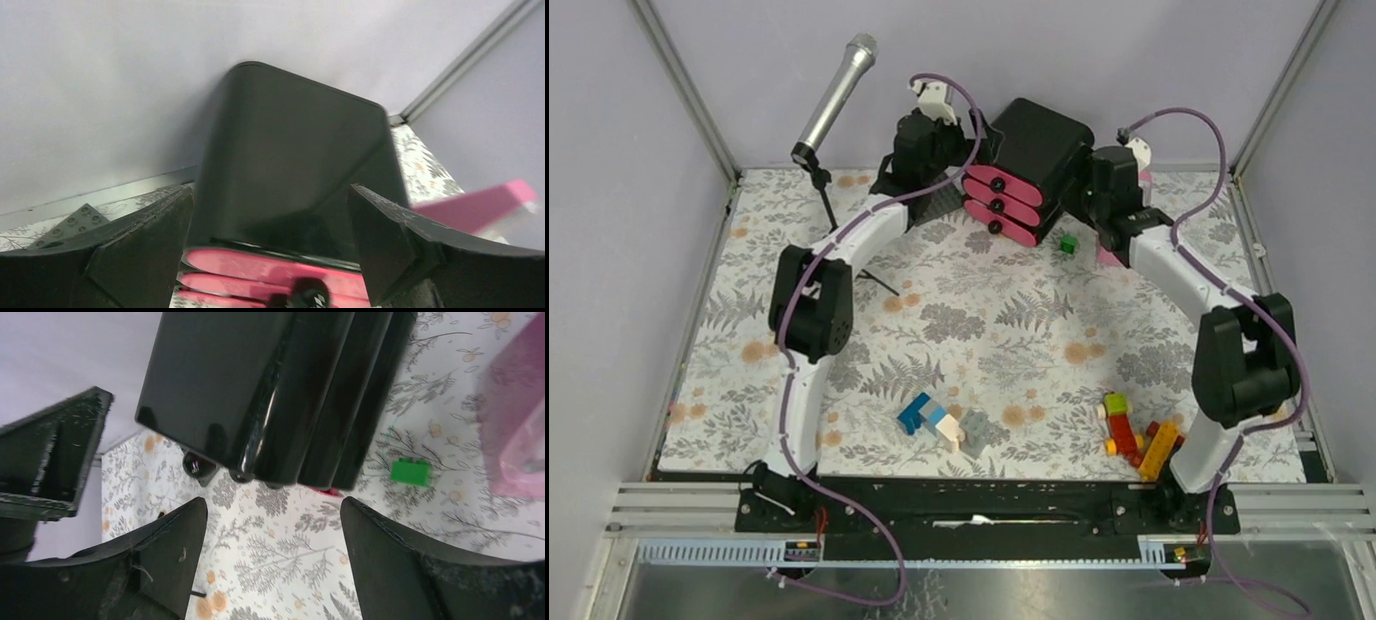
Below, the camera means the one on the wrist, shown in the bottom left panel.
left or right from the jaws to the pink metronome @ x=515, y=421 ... Right
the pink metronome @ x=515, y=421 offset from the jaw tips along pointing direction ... 0.046m
